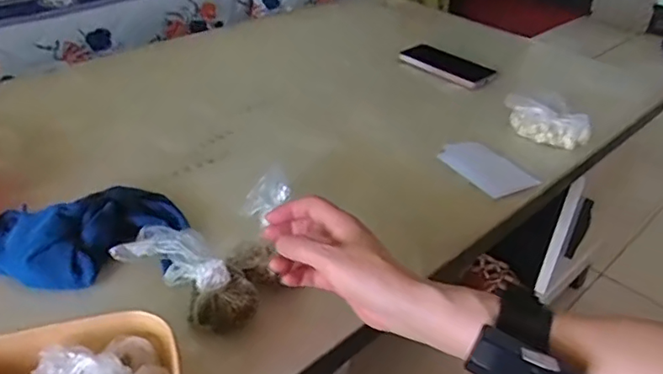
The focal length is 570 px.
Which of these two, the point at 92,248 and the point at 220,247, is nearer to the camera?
the point at 92,248

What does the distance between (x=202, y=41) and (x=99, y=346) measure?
30.29 inches

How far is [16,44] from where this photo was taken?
1.190 metres

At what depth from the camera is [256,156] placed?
28.91 inches

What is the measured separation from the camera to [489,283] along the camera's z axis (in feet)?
3.481

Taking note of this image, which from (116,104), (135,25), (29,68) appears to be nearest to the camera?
(116,104)

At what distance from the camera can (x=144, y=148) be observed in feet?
2.343

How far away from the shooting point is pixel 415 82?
1.024 m

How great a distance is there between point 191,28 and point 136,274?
3.407ft

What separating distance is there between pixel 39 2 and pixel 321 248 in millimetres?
1167

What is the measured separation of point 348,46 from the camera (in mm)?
1145

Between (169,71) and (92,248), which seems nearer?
(92,248)

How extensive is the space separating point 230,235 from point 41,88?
44.1 cm

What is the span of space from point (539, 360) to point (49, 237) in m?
0.432

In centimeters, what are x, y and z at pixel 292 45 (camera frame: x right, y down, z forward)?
(-8.0, -29.0, 116.6)

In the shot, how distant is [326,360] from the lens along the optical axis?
48.7 centimetres

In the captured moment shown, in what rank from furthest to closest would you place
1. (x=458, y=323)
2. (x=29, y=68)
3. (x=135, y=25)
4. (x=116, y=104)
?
(x=135, y=25), (x=29, y=68), (x=116, y=104), (x=458, y=323)

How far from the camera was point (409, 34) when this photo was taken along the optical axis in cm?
123.1

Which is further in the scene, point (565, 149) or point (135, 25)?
point (135, 25)

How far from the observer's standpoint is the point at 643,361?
0.377m

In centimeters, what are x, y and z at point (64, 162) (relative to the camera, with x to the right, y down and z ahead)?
(-32.0, -2.9, 68.2)

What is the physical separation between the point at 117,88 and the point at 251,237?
0.445 metres

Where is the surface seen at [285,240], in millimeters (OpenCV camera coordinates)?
(-38, 44, 468)
